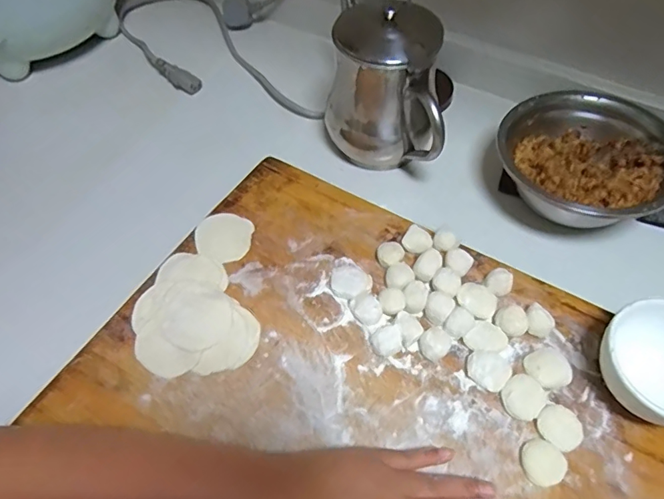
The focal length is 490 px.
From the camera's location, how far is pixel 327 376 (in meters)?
0.40

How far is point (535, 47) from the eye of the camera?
638 millimetres

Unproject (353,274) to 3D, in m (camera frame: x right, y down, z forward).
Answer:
(0.019, 0.024, 0.442)

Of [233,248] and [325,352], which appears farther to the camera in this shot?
[233,248]

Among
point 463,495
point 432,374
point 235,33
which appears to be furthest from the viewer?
point 235,33

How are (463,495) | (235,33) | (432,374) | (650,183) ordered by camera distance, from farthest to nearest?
1. (235,33)
2. (650,183)
3. (432,374)
4. (463,495)

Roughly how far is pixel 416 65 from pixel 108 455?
1.292 ft

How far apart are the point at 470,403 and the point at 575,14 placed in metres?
0.51

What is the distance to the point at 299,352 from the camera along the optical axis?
41.1 cm

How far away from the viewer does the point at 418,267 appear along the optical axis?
442 mm

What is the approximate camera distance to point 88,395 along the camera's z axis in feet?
1.29

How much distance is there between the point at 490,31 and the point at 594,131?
0.19 m

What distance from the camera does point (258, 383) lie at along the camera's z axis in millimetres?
395

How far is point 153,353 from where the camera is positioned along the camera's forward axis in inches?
15.93

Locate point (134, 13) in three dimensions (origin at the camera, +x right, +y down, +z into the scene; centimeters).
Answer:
(-28.8, -34.3, 75.0)

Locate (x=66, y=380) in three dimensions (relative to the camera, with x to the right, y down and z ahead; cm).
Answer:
(-21.7, 10.7, 40.0)

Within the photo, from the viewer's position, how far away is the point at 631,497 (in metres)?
0.34

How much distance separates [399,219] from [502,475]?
0.25 m

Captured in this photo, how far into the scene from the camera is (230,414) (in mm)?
381

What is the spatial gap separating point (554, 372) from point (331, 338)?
0.614ft

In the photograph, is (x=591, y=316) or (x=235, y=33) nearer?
(x=591, y=316)

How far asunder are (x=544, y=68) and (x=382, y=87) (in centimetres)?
24.7

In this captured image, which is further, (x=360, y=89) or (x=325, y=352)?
(x=360, y=89)
